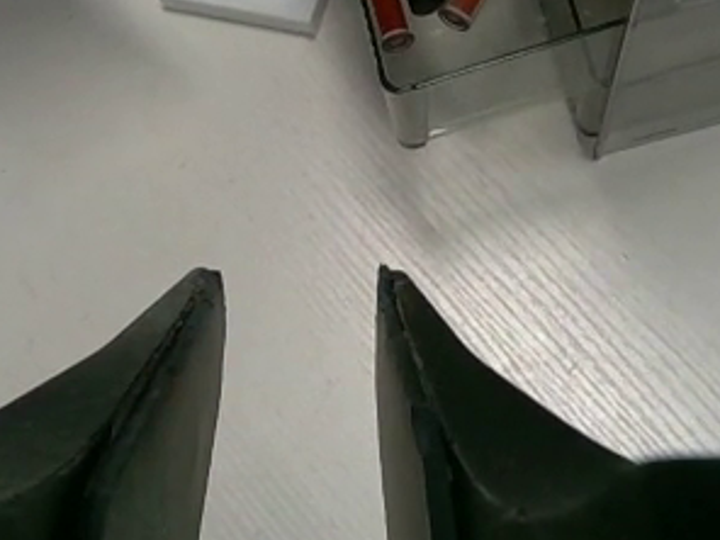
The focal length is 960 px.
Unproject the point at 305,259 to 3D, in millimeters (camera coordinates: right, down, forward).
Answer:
(-23, -5, 392)

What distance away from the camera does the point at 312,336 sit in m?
0.383

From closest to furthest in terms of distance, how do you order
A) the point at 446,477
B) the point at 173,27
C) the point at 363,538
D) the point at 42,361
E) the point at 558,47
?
the point at 446,477 → the point at 558,47 → the point at 363,538 → the point at 42,361 → the point at 173,27

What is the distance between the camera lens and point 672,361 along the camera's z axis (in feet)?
1.191

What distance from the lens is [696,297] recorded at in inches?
14.49

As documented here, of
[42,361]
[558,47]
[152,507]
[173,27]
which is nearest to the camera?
[152,507]

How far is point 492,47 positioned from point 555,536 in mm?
380

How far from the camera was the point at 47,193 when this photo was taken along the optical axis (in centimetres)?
41.5

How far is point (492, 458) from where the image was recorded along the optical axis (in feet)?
0.261

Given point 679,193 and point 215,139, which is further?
point 215,139

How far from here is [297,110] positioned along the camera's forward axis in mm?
412

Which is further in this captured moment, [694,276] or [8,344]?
[8,344]

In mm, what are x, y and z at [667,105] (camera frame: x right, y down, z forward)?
(115, -62, 354)

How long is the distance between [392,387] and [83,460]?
0.156ft

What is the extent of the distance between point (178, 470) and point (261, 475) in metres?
0.264

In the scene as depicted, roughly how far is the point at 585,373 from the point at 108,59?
0.251 meters

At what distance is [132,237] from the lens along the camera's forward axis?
405 millimetres

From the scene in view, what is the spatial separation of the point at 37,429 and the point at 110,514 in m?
0.012

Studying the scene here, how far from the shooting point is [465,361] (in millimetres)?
108

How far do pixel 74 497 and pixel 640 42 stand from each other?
10.64 inches

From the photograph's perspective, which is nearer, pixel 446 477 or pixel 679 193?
pixel 446 477

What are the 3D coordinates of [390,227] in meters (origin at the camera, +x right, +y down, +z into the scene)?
(0.012, -0.018, 0.391)

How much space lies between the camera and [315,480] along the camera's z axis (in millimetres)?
367
